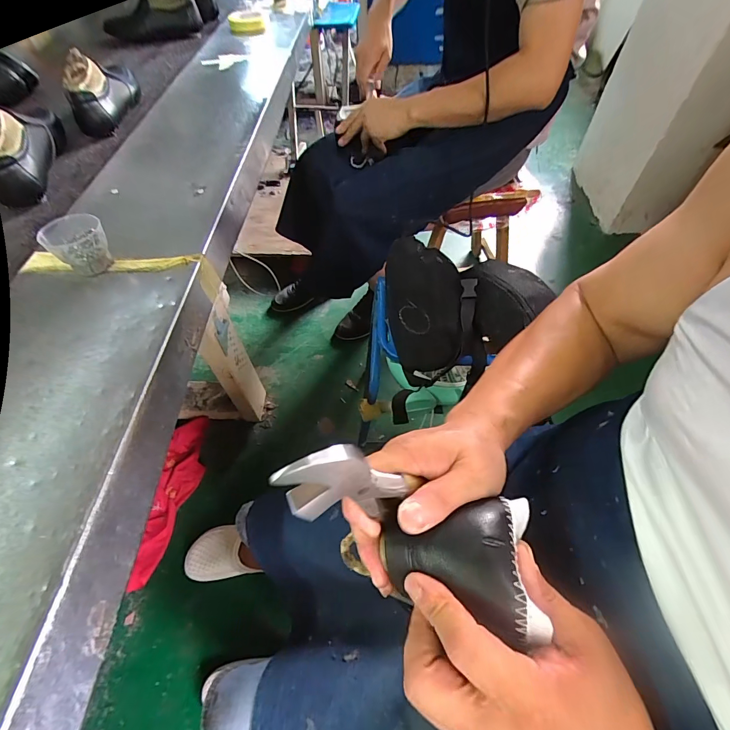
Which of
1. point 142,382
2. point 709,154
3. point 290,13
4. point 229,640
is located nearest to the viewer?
point 142,382

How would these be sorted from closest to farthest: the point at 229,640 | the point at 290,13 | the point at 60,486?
the point at 60,486 < the point at 229,640 < the point at 290,13

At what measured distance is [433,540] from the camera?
0.23 meters

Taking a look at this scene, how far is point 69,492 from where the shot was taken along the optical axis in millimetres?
313

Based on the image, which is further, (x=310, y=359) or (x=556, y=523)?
(x=310, y=359)

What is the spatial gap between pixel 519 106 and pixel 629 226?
116.2 centimetres

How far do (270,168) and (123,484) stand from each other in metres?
1.65

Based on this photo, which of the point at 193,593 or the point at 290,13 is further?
the point at 290,13

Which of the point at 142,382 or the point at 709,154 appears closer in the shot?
the point at 142,382

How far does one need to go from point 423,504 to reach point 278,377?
102.1 cm

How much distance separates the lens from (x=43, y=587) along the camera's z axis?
27.2 cm

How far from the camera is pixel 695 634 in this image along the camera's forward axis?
191 mm

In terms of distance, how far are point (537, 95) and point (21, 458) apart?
93.0 cm

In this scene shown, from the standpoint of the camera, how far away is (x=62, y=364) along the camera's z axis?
1.254 ft

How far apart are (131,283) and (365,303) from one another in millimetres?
850

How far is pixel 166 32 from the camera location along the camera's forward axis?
113.1cm

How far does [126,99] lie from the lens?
0.80 m

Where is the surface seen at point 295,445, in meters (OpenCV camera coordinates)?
(-0.199, 0.231, 1.075)

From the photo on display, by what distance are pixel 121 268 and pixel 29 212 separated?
30.5 cm

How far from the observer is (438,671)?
0.20 meters

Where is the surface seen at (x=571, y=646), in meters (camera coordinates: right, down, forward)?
(0.110, 0.151, 0.201)

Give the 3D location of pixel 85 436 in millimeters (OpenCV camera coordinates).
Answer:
(-255, 65, 341)

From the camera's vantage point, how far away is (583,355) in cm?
33.4
